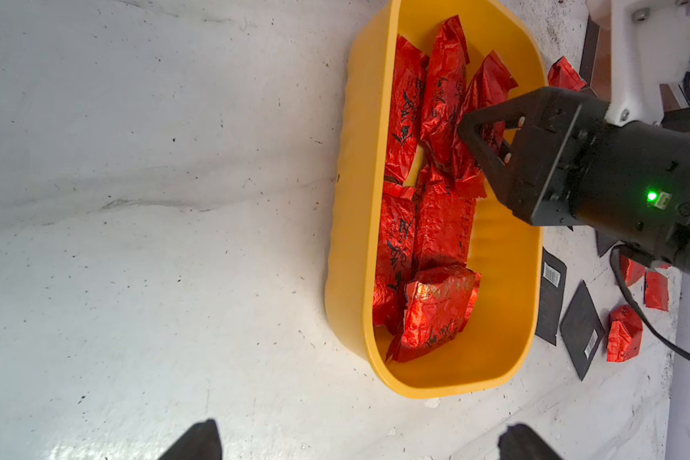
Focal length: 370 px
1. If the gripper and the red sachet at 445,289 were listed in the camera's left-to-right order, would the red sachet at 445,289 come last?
yes
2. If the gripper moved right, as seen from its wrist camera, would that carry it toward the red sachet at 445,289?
yes
